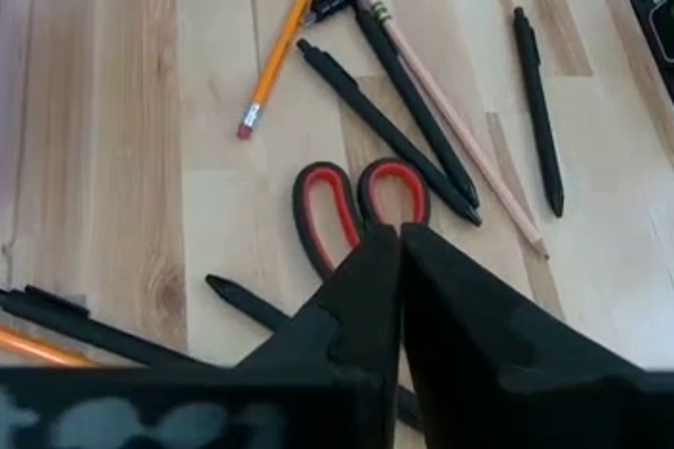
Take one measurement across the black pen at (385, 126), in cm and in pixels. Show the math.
Actual size: about 14.5 cm
Edges: (300, 40), (480, 223)
Size in the image = sqrt((480 - 300)^2 + (223 - 40)^2) = 257 px
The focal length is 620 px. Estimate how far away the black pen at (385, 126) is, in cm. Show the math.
Distance = focal length * actual size / size in the image = 620 * 14.5 / 257 = 35.0 cm
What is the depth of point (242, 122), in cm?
32.6
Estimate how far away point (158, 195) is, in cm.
30.4
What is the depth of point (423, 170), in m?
0.337
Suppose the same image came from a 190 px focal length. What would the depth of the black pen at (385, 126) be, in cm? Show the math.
Distance = focal length * actual size / size in the image = 190 * 14.5 / 257 = 10.7 cm
